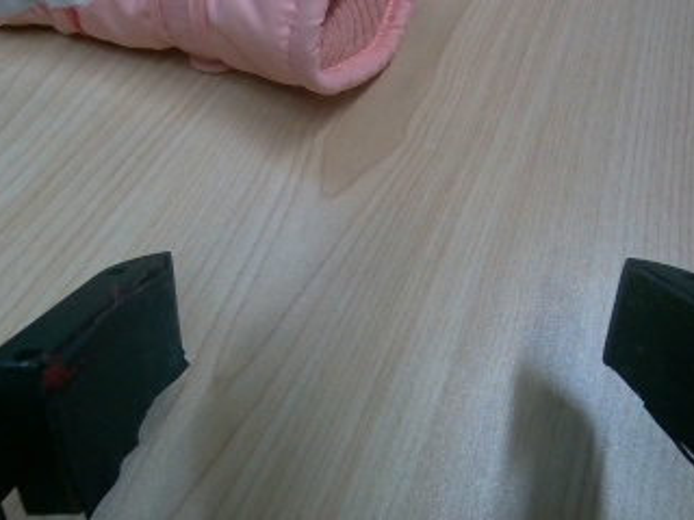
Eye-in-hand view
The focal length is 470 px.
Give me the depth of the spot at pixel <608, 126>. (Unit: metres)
The spot at pixel <608, 126> sits about 0.151 m away.
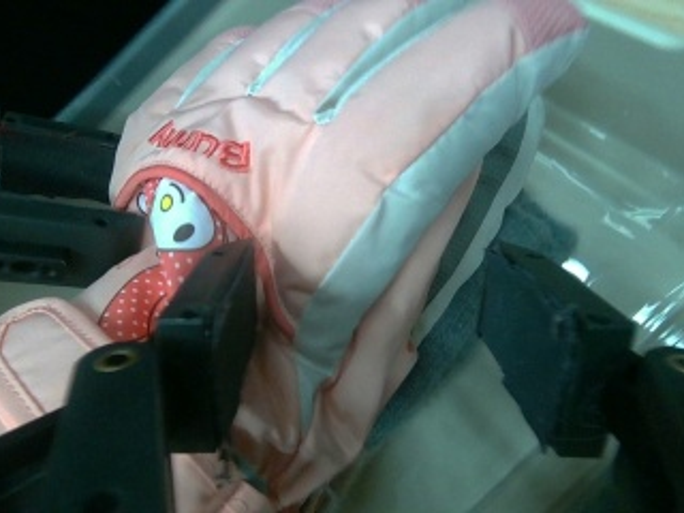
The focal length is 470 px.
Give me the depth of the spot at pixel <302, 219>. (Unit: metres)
The spot at pixel <302, 219> sits about 0.091 m away.
